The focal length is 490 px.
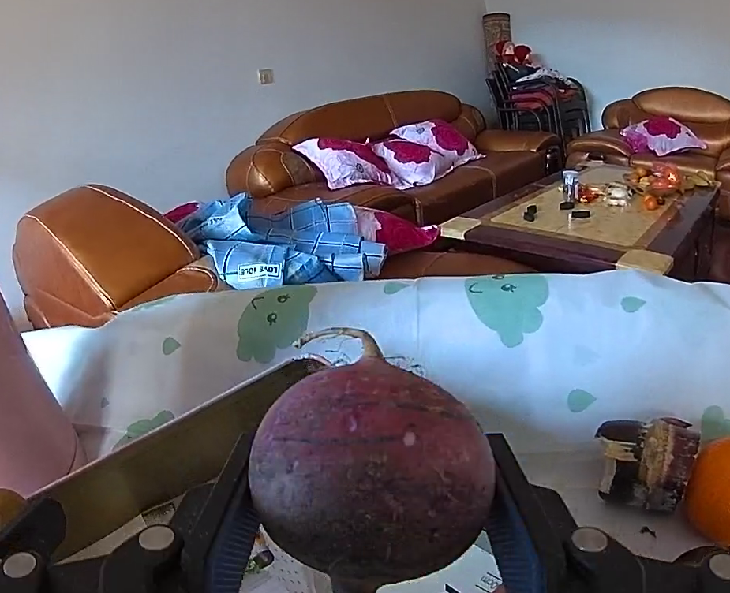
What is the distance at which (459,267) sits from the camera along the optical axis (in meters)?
1.385

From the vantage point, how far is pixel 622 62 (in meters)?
3.259

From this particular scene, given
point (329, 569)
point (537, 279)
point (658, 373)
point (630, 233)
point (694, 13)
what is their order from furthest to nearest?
point (694, 13)
point (630, 233)
point (537, 279)
point (658, 373)
point (329, 569)

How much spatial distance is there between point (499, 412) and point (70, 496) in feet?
0.677

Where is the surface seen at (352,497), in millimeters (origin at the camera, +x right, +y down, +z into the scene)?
(-2, 35, 79)

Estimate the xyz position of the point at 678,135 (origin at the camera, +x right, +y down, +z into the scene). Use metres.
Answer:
(2.058, -1.093, 2.595)

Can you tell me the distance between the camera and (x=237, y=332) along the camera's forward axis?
28.4cm

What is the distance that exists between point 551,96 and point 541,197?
2.076 metres

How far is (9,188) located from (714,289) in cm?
245.6

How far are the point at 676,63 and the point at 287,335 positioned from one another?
4124mm

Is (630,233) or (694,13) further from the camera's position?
(694,13)

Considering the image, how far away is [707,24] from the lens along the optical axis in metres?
2.625

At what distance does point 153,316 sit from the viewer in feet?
1.012

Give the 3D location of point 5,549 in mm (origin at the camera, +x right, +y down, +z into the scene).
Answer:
(-107, 73, 99)

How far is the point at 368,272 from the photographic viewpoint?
124.4cm

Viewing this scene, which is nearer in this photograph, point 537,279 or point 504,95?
point 537,279

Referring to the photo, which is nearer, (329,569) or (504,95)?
(329,569)

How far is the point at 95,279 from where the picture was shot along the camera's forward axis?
99.3 centimetres

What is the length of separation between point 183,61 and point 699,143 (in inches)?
126.88

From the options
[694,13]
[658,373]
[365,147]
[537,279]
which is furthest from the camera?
[694,13]

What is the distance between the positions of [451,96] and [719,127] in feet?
6.619

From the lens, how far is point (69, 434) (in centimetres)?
25.5

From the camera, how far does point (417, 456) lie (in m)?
0.082
